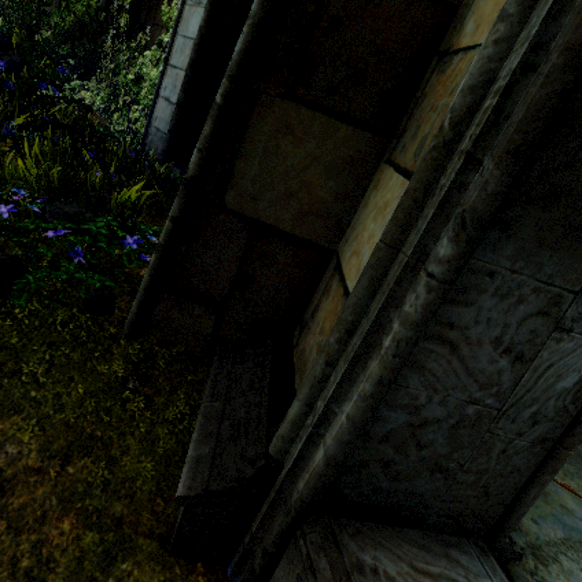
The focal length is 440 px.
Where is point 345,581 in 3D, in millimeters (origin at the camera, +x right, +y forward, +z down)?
(146, 1211, 782)

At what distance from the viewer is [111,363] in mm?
2072

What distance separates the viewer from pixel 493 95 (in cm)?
100

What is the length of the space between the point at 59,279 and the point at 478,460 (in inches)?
82.7

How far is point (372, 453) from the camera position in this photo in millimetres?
1280

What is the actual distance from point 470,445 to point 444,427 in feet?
0.39

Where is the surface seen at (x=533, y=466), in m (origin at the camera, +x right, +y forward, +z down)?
(0.75, 1.38, 0.54)

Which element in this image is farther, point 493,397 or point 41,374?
point 41,374

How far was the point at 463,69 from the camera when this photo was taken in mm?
1376

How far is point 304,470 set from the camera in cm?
139

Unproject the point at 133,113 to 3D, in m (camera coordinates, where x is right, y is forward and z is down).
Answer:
(-2.31, 6.33, -2.62)

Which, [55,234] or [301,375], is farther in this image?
[55,234]

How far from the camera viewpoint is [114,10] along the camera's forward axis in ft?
23.6

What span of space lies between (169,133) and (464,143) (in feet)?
16.0

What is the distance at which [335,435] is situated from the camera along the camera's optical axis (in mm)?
1218

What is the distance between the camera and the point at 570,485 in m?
2.47

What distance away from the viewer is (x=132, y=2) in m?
7.48

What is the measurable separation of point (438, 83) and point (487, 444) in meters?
1.22

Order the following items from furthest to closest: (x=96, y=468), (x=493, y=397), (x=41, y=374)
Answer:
(x=41, y=374) > (x=96, y=468) > (x=493, y=397)

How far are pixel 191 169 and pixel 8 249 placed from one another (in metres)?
1.32

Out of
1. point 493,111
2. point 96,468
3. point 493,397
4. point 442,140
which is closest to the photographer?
point 493,111

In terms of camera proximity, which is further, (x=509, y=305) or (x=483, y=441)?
(x=483, y=441)

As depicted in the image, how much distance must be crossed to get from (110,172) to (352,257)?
8.71 ft
